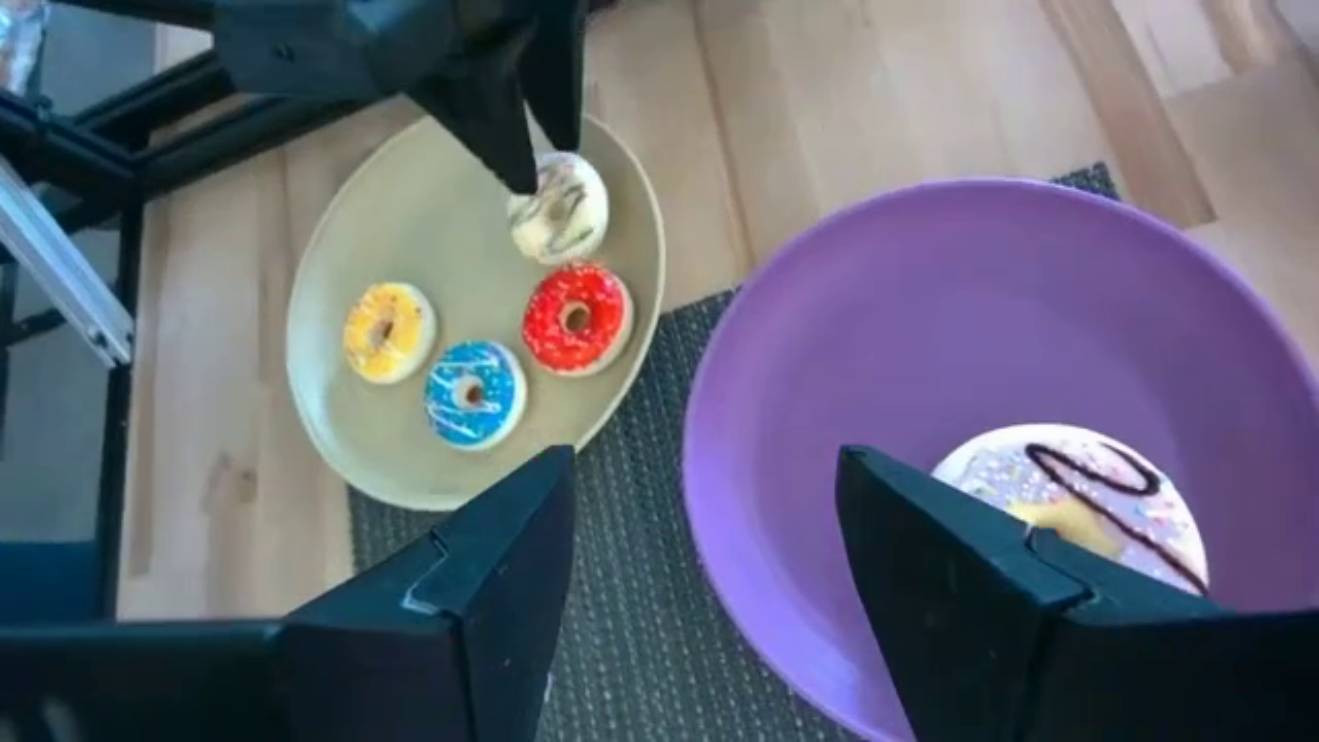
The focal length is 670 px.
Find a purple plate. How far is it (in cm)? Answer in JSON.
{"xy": [982, 306], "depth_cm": 25.2}
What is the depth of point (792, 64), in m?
0.308
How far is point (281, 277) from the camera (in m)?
0.378
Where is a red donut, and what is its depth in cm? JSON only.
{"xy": [580, 308], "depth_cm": 29.1}
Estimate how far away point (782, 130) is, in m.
0.302
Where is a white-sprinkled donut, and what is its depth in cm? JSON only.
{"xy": [475, 382], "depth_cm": 29.7}
